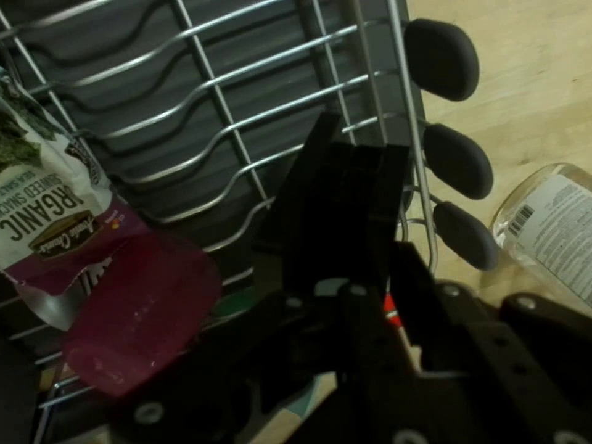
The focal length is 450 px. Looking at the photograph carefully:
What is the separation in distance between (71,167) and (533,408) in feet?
0.764

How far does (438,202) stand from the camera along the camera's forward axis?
313mm

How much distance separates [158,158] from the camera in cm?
30.3

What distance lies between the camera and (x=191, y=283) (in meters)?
0.290

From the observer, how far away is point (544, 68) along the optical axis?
375mm

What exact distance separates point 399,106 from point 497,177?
0.172 metres

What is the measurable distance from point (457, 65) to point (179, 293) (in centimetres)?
20.2

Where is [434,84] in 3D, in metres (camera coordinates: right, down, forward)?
(0.073, -0.073, 0.240)

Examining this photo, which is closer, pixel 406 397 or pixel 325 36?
pixel 406 397

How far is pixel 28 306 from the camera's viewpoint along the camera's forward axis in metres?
0.334

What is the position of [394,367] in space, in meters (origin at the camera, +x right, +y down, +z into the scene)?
(0.019, 0.029, 0.089)

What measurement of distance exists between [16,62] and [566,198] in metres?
0.416

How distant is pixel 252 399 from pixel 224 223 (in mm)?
232

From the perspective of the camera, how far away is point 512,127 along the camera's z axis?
15.67 inches

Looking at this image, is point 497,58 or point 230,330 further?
point 497,58

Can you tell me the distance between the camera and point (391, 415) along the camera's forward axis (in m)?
0.073

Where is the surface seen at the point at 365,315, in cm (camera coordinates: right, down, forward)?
(1.7, 2.3, 11.1)

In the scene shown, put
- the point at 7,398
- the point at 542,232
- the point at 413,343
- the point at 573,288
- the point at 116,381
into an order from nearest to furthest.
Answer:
1. the point at 413,343
2. the point at 116,381
3. the point at 7,398
4. the point at 573,288
5. the point at 542,232

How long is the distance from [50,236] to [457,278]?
386mm

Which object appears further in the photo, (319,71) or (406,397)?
(319,71)

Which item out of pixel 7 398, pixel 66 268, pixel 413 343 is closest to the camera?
pixel 413 343

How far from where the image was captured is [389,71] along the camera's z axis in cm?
28.8

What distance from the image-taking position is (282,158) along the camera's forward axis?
0.314m
